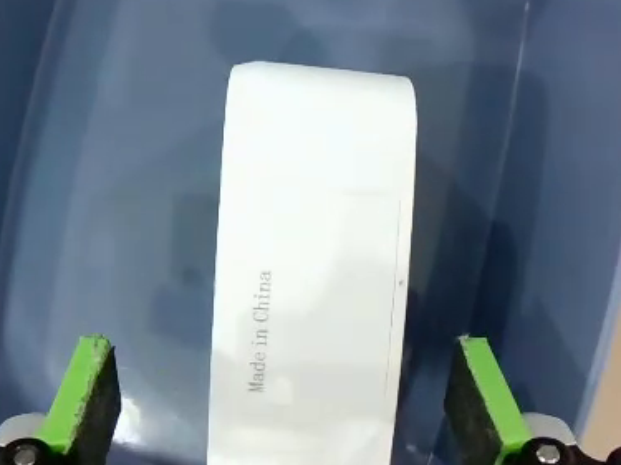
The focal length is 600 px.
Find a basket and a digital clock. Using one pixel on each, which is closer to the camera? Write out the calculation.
Basket: pixel (580, 95), depth: about 16.2 cm
Digital clock: pixel (315, 262), depth: about 13.5 cm
Depths: 13.5 < 16.2
Closer: digital clock
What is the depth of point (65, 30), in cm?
21.8
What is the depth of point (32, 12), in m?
0.203
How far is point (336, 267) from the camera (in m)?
0.135
